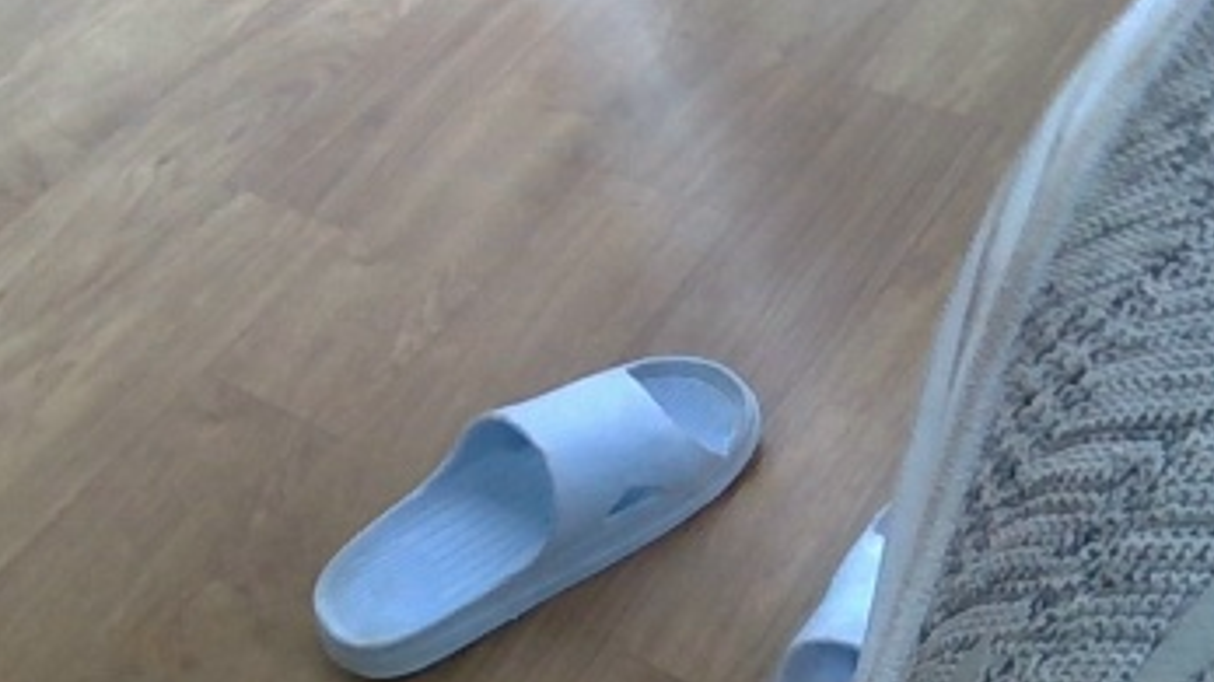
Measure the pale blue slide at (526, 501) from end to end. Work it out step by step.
True size ≈ 22.8 cm
Opposite edges: (319, 617), (741, 382)
Apparent size = √((741 − 319)² + (617 − 382)²) = 483 px
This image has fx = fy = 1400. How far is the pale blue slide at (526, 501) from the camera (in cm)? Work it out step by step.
Depth = focal length × true size / apparent size = 1400 × 22.8 / 483 = 66.1 cm
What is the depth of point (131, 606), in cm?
68.2
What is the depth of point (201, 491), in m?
0.716
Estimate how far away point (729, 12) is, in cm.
88.4
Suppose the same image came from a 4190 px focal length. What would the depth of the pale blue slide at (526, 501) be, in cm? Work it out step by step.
Depth = focal length × true size / apparent size = 4190 × 22.8 / 483 = 197.8 cm
